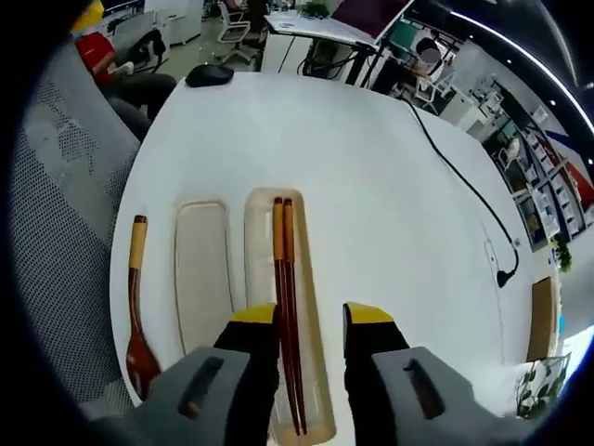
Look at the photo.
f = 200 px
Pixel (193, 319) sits thirteen centimetres from the camera.
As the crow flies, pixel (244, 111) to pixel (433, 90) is two hundred forty-five centimetres.
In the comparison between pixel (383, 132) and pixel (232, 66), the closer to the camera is pixel (383, 132).
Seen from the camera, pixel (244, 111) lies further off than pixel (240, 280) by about ten centimetres.
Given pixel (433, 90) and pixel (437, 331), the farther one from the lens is pixel (433, 90).
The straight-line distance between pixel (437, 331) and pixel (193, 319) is twenty-seven centimetres.
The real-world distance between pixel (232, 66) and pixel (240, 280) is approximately two hundred seventy-nine centimetres.
